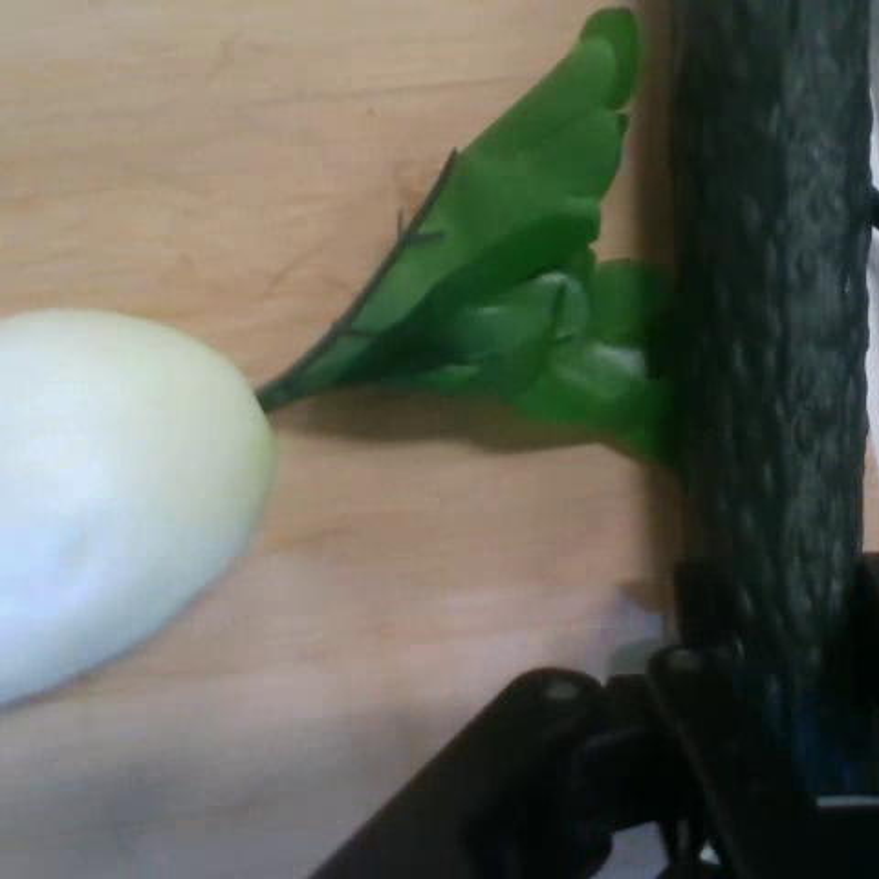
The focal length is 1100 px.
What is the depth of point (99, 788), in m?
0.199
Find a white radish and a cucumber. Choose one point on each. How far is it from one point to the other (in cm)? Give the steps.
White radish: at (103, 484), depth ≈ 16.2 cm
Cucumber: at (770, 368), depth ≈ 17.8 cm
Offset in the image plane ≈ 10.1 cm
Depth offset = 17.8 − 16.2 = 1.6 cm
Total distance = √(offset in the image plane² + depth offset²) = √(10.1² + 1.6²) = 10.2 cm
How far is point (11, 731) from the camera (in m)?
0.198
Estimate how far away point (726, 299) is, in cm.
18.2
